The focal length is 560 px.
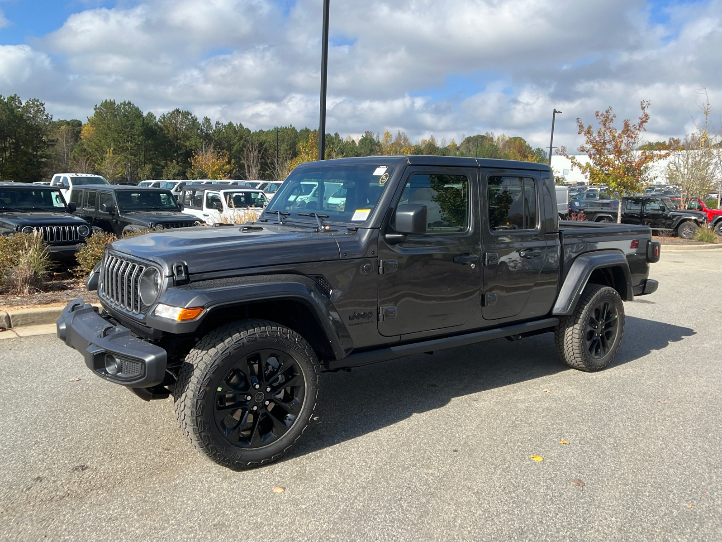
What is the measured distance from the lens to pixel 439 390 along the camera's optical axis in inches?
192

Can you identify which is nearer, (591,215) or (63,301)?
(63,301)

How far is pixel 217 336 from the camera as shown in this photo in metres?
3.32

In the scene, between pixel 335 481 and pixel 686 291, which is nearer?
pixel 335 481

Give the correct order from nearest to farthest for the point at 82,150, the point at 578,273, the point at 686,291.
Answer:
the point at 578,273 → the point at 686,291 → the point at 82,150

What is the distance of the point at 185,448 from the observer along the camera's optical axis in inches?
145

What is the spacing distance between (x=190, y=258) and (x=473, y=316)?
2273 millimetres

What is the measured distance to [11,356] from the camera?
543 cm

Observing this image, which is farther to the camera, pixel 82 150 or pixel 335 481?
pixel 82 150

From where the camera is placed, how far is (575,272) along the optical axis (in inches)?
201

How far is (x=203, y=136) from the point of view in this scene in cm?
6783

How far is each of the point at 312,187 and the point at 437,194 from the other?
103 cm

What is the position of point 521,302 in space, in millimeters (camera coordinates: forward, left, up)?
(4768, -1361, -269)

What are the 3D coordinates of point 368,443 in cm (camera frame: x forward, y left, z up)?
(382, -5, -117)

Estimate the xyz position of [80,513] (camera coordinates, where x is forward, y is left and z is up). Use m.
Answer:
(2.94, 1.47, -1.27)

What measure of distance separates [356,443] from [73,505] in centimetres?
171

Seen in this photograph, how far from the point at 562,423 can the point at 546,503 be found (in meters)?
1.19

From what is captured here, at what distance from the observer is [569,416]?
4334mm

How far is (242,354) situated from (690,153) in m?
27.2

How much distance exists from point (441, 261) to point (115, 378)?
7.59 feet

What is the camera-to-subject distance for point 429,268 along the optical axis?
408cm

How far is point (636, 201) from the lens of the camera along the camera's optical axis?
21.1 m

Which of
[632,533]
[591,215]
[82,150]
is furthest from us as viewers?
[82,150]
